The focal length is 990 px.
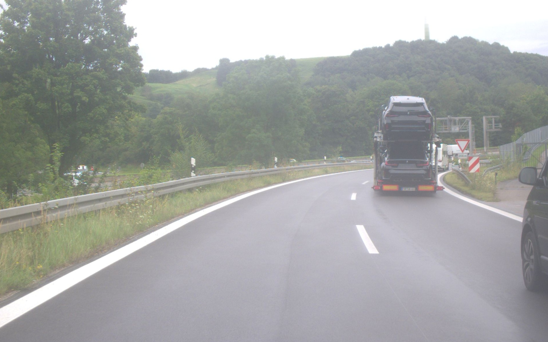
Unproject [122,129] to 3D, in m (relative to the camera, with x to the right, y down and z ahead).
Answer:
(-5.55, -1.53, 36.45)

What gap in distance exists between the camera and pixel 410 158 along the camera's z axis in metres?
35.4

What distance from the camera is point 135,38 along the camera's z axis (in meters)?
37.6

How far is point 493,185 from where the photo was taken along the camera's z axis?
1594 inches

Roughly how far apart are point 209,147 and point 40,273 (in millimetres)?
21344

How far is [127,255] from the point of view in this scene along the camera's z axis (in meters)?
14.7

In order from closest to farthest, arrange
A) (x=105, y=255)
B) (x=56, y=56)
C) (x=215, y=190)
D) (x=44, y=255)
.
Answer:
(x=44, y=255)
(x=105, y=255)
(x=215, y=190)
(x=56, y=56)

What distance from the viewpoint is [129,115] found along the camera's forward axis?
120ft

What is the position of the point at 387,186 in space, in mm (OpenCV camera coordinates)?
(4053, 557, 35367)

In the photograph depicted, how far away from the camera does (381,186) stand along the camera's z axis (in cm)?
3554

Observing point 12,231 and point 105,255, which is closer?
point 12,231

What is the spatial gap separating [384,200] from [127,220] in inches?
748

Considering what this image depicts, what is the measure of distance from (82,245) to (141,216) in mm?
5508

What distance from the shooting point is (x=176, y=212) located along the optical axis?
22.3 metres

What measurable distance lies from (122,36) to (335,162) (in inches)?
1664

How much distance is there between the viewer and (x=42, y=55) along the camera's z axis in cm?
3651

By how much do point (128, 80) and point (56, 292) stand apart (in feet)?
86.9

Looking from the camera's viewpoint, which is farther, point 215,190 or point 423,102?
point 423,102

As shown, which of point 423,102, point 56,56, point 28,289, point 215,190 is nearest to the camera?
point 28,289

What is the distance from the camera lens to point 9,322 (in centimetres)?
878

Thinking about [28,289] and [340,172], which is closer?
[28,289]

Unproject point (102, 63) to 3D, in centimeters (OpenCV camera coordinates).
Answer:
(-654, -407, 3788)

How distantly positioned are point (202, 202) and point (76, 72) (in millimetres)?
11457
